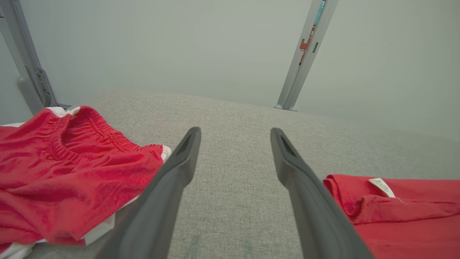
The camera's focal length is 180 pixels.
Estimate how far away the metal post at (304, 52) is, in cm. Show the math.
True span ≈ 8.0 cm
Opposite edges: (295, 49), (315, 57)
Span in pixels = √((315 - 295)² + (57 - 49)²) = 22 px
Depth = focal length · true span / span in pixels = 180 · 8.0 / 22 = 65.5 cm
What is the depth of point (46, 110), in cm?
23.0
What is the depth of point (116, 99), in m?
0.350
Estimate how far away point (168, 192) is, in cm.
6.8
